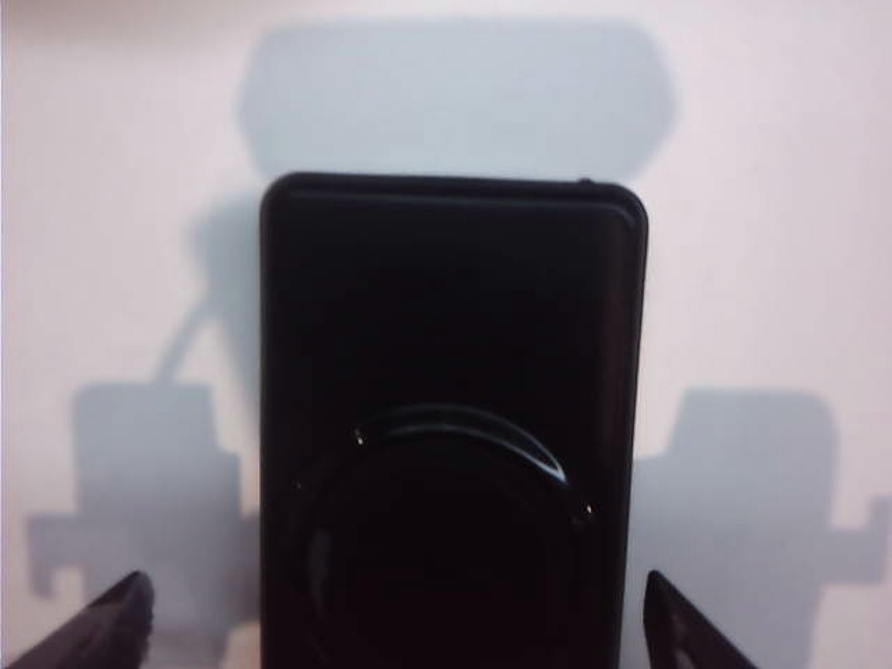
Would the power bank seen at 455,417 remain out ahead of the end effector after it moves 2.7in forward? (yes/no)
no
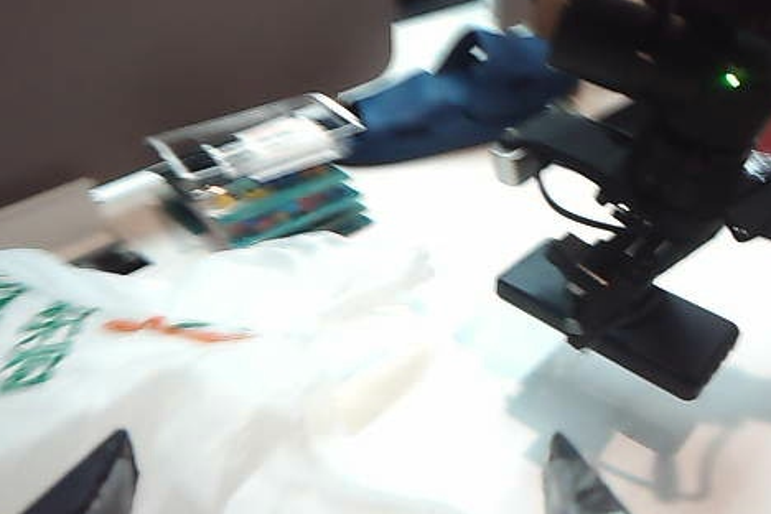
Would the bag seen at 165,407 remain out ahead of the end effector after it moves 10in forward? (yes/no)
no
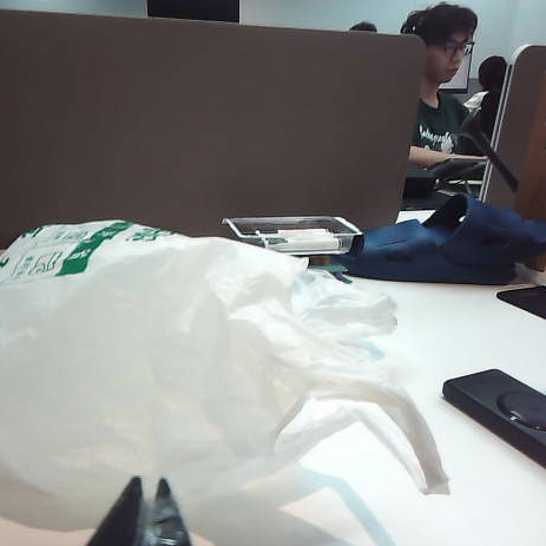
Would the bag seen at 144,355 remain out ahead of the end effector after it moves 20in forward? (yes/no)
no
